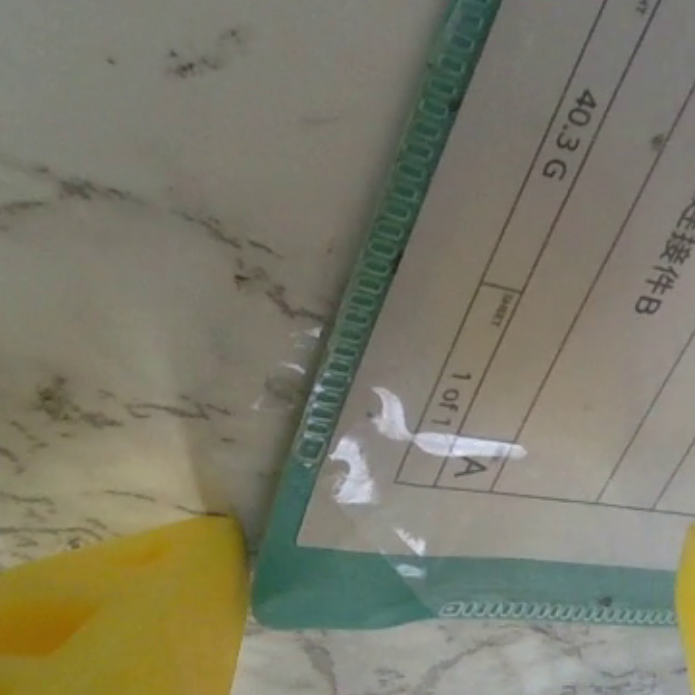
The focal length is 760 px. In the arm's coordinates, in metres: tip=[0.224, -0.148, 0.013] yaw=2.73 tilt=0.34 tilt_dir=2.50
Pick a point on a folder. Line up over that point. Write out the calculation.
Folder: at (347, 584)
Going straight down, the gripper lands at: (452, 530)
Error right in the image ≈ -0.015 m
Error up in the image ≈ -0.006 m
Image right, in the arm's axes = (cos(yaw), sin(yaw)) = (cos(2.73), sin(2.73)) = (-0.916, 0.400)
Image up, in the arm's axes = (-sin(yaw), cos(yaw)) = (-0.400, -0.916)
Move = error right * image right + error up * image up = -0.015 * (-0.916, 0.400) + (-0.006) * (-0.400, -0.916) = (0.016, -0.001) m
Target = tip + move = (0.224, -0.148) + (0.016, -0.001) = (0.240, -0.149) m
Length of the move = sqrt(0.016^2 + (-0.001)^2) = 0.016 m
Lined up before the move (within 0.02 m)? 0.016 < 0.02, so yes
